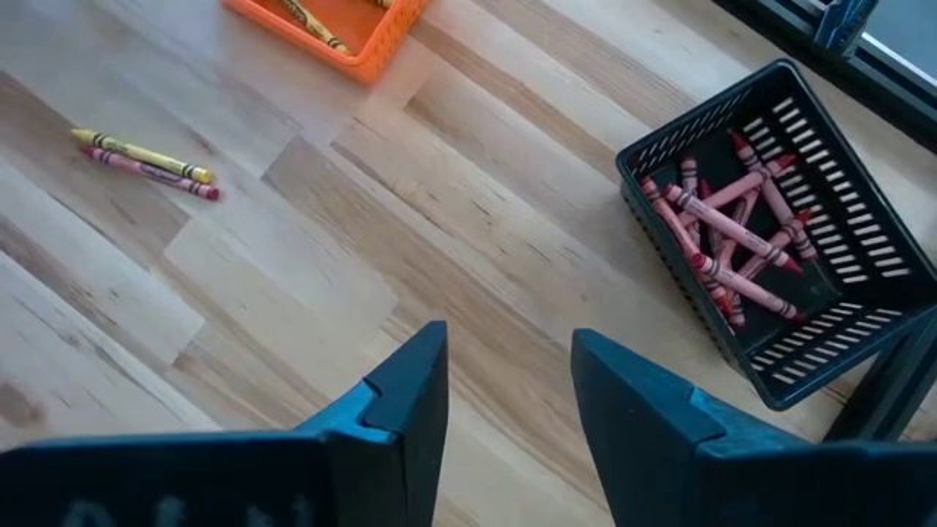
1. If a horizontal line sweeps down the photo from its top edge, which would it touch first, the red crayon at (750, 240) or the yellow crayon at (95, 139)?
the yellow crayon
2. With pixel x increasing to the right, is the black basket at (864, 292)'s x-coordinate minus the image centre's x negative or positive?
positive
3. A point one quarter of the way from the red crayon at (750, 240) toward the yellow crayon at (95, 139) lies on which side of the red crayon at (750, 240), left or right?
left
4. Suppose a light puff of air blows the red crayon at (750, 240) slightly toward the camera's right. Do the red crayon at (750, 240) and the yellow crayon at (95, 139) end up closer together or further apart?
further apart
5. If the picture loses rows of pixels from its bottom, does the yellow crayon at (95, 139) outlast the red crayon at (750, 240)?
yes
